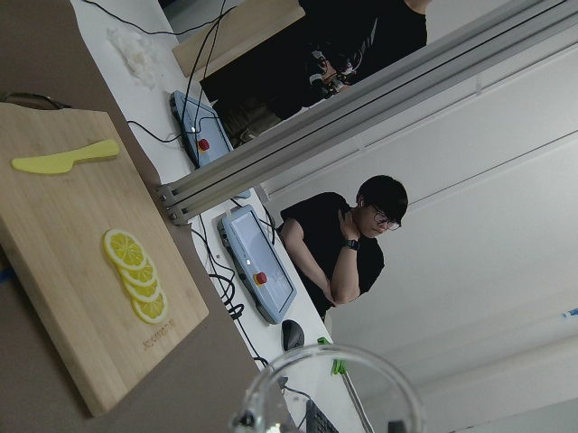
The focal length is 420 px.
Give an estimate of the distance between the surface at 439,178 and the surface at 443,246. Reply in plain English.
A straight line from the surface at 439,178 to the surface at 443,246 would be 41.4 centimetres long.
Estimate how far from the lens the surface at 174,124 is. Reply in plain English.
From the lens, the surface at 174,124 is about 104.4 centimetres away.
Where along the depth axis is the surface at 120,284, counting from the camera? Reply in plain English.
The estimated depth of the surface at 120,284 from the camera is 47.7 centimetres.
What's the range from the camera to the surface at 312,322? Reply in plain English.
The camera sees the surface at 312,322 at a depth of 131.4 centimetres.
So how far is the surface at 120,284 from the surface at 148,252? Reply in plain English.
The surface at 148,252 lies at a distance from the surface at 120,284 of about 7.7 centimetres.
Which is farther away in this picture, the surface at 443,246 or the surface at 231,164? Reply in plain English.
Given the surface at 443,246 and the surface at 231,164, the farther one from the lens is the surface at 443,246.
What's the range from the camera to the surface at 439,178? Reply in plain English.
Measured from the camera, the surface at 439,178 is 239.9 centimetres away.
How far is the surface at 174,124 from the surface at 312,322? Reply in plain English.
As the crow flies, the surface at 174,124 to the surface at 312,322 is 72.2 centimetres.
